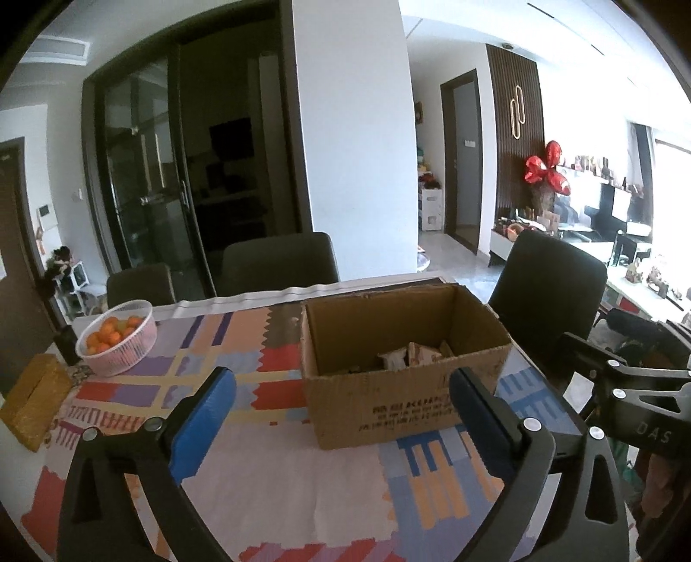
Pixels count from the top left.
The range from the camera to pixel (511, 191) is 208.7 centimeters.
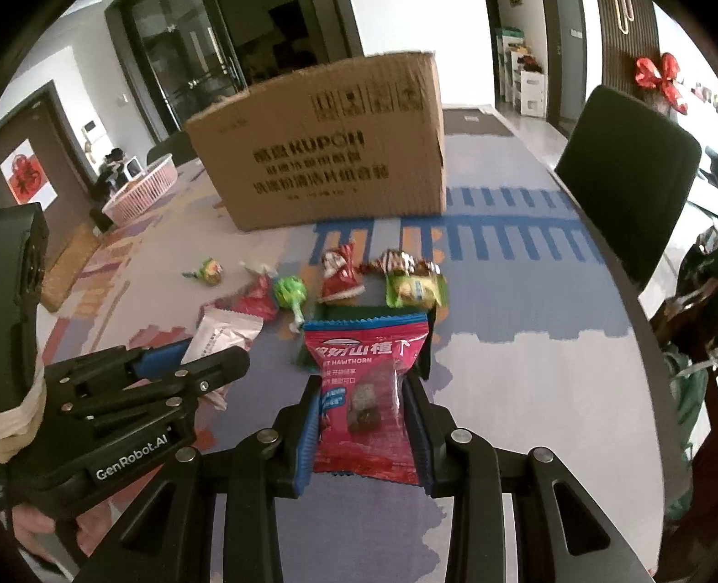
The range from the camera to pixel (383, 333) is 12.2 centimeters.
